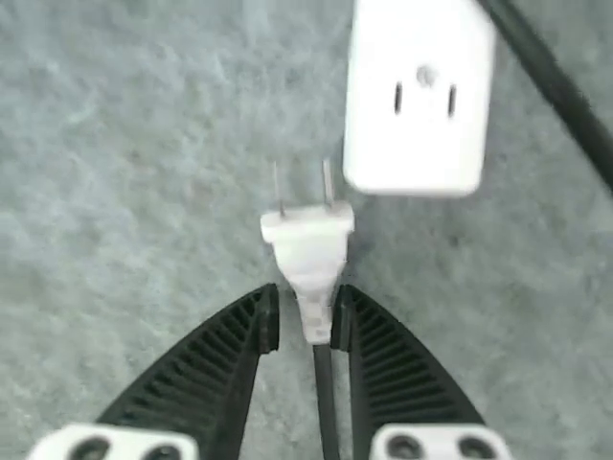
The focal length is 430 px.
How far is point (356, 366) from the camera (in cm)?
9.6
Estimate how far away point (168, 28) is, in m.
0.106
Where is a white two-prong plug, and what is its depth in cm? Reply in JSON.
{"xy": [307, 237], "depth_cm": 10.8}
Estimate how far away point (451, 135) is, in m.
0.097
